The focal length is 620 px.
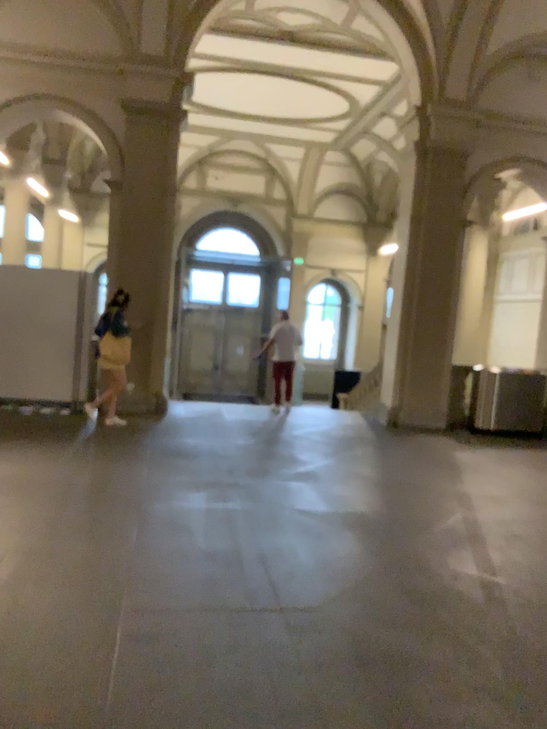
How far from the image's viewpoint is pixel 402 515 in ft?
16.0

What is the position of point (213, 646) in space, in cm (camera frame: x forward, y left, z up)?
(281, 28, -129)

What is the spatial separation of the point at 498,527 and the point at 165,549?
2.61 m

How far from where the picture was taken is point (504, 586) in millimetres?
3713

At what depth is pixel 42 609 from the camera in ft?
9.88

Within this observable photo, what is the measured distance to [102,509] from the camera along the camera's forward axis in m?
4.45

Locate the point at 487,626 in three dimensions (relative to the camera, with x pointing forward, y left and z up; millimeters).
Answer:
(3205, -1105, -1375)

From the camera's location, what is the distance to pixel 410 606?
11.0 feet

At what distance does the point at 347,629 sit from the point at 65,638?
1.34m

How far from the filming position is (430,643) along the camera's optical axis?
298cm

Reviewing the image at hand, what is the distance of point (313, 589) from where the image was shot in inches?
137

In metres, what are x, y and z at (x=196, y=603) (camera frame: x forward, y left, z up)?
(3.19, 0.40, -1.25)

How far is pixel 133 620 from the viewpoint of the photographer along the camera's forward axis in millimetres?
2971

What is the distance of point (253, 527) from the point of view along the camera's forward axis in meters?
4.38
